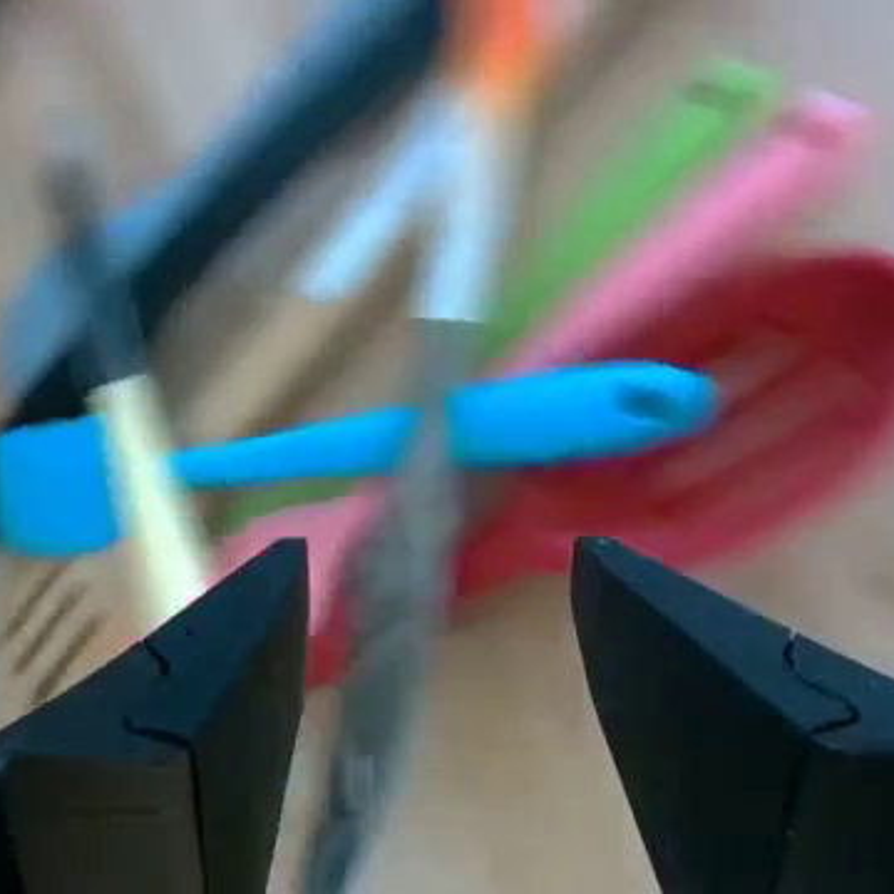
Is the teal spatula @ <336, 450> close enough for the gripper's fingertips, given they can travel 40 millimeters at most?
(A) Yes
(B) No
B
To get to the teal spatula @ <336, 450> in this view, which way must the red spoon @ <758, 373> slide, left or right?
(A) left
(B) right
A
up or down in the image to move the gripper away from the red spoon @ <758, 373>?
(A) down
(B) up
A
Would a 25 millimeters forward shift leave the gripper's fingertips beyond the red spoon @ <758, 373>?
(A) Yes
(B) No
B
